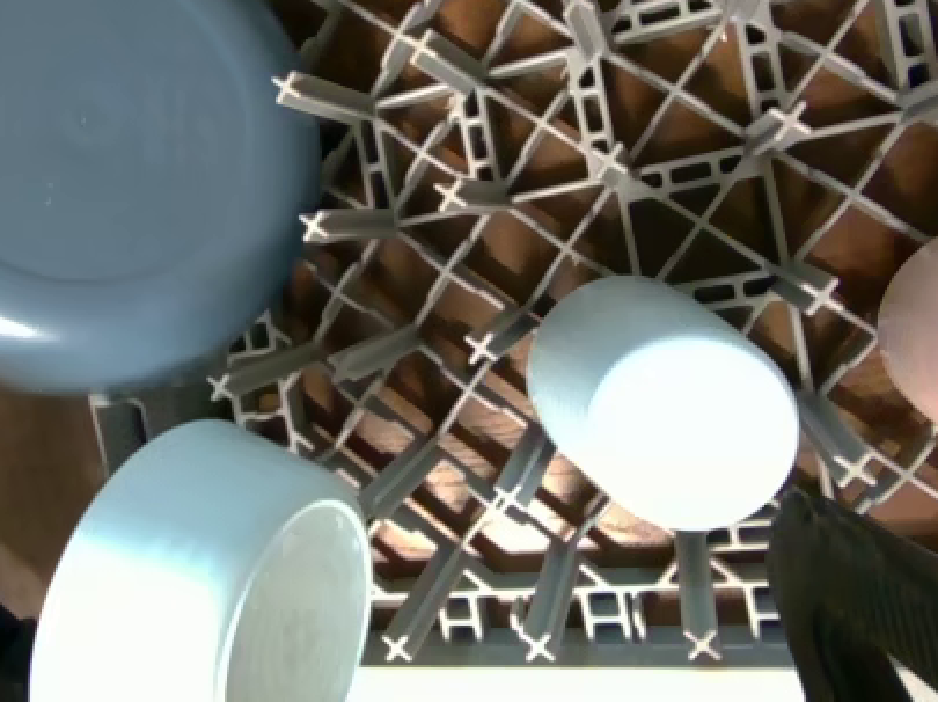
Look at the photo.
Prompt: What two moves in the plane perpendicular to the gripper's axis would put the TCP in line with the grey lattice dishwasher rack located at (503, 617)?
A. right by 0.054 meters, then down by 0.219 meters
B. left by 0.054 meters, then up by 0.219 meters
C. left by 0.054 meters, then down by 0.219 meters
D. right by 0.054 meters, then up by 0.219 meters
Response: A. right by 0.054 meters, then down by 0.219 meters

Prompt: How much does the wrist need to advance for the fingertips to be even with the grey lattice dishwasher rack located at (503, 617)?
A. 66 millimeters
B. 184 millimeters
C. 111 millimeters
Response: B. 184 millimeters

